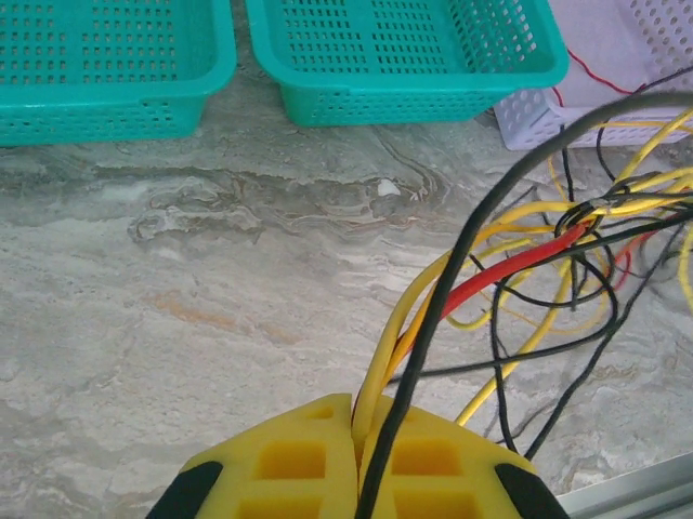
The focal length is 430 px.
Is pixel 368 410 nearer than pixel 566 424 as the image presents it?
Yes

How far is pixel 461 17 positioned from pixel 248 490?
510 millimetres

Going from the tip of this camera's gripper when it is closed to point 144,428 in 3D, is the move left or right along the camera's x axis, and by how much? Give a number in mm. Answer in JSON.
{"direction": "left", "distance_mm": 148}

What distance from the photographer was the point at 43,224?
32.6 cm

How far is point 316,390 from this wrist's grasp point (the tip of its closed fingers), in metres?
0.250

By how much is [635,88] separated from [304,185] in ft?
1.438

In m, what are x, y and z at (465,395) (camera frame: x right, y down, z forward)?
(0.095, 0.114, 0.357)

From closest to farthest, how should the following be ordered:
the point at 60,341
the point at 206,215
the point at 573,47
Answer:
the point at 60,341, the point at 206,215, the point at 573,47

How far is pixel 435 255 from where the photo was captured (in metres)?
0.391

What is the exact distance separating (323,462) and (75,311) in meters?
0.315

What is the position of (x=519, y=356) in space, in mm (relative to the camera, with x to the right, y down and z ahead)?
(147, 84, 372)

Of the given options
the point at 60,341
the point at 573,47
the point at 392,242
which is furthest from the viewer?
the point at 573,47

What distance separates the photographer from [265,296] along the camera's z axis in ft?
1.135

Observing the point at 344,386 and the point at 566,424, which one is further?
the point at 566,424

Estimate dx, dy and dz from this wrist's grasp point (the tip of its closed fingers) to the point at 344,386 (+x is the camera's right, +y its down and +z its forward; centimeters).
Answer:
(-0.7, 6.5, 24.5)

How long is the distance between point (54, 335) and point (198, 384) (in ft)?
0.356

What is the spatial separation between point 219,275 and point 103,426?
13.3cm

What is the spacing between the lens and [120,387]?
30.3 cm

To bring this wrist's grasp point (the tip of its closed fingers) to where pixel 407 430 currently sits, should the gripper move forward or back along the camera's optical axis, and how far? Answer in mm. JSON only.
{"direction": "back", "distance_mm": 19}

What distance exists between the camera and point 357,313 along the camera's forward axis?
0.358 metres

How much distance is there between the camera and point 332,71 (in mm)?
428

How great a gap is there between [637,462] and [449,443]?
0.410 meters

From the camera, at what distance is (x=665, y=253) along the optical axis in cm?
45.1

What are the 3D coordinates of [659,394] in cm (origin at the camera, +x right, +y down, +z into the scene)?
(29.1, 12.7, 39.7)

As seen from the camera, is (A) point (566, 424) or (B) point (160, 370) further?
(A) point (566, 424)

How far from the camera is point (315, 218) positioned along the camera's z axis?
37.6 cm

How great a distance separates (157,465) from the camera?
0.294 meters
